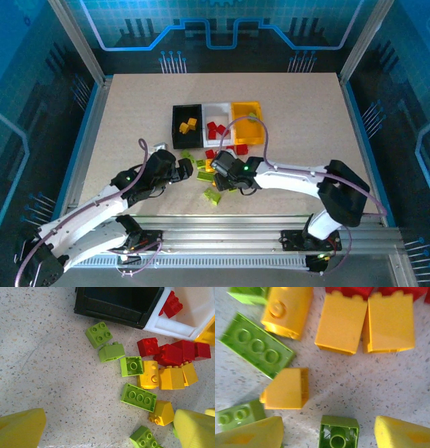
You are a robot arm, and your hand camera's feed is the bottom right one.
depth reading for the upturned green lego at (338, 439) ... 12.9 cm
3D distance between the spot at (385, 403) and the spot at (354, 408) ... 2.9 cm
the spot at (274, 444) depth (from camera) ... 7.9 cm
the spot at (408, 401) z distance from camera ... 13.5 cm
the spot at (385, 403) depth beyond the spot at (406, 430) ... 6.8 cm
